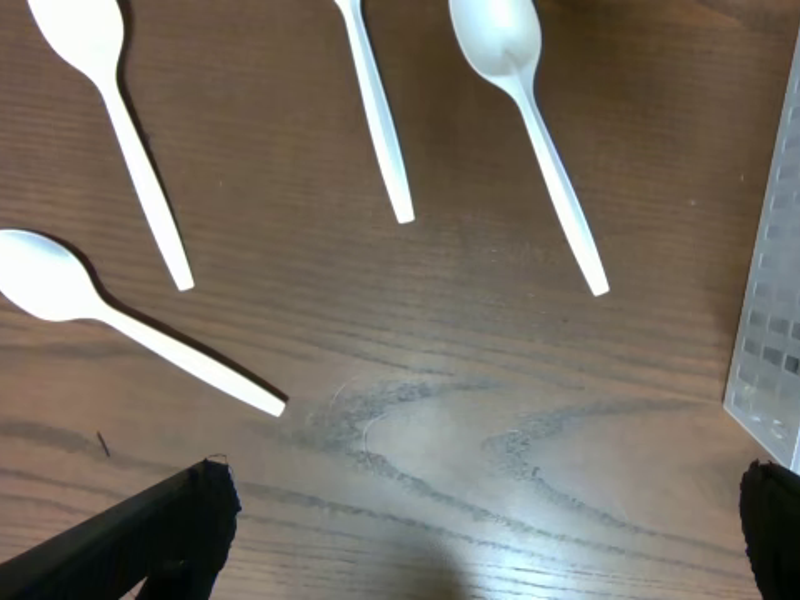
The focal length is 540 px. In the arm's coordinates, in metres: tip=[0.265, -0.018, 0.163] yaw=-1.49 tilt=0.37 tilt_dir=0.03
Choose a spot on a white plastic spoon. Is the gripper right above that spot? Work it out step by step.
White plastic spoon: pixel (39, 275)
Spot straight below the gripper: (474, 337)
Offset right in the image ~ -0.215 m
Offset up in the image ~ 0.029 m
Image right, in the arm's axes = (cos(yaw), sin(yaw)) = (cos(-1.49), sin(-1.49)) = (0.081, -0.997)
Image up, in the arm's axes = (-sin(yaw), cos(yaw)) = (0.997, 0.081)
Move = offset right * image right + offset up * image up = -0.215 * (0.081, -0.997) + 0.029 * (0.997, 0.081) = (0.011, 0.217) m
Goal = tip + move = (0.265, -0.018) + (0.011, 0.217) = (0.276, 0.199) m
Length of the move = sqrt(0.011**2 + 0.217**2) = 0.217 m
Lined up (within 0.02 m)? 0.217 >= 0.02, so no
